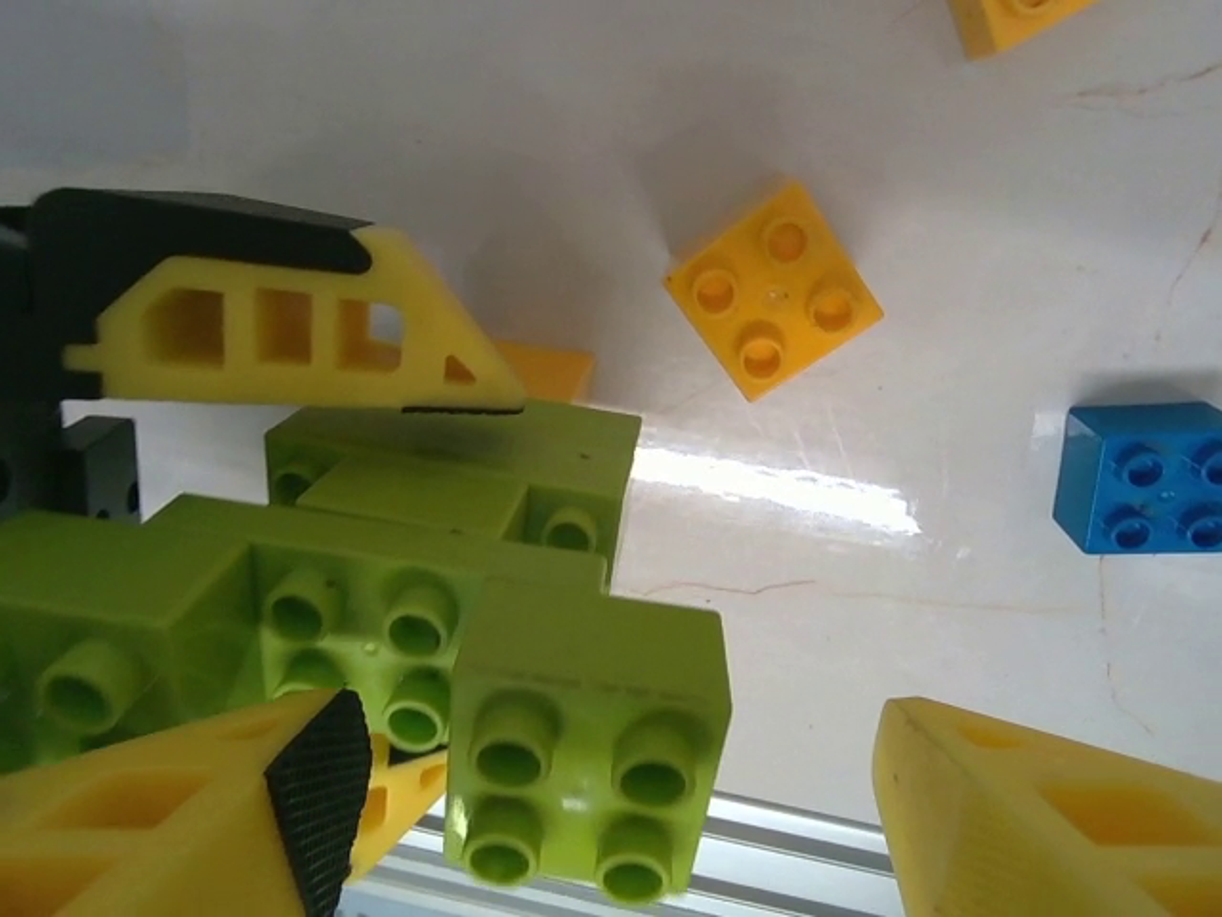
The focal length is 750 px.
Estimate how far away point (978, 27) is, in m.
0.146
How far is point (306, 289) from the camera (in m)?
0.105
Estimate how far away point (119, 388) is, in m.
0.093
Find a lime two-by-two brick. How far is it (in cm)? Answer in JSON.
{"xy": [592, 755], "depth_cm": 8.5}
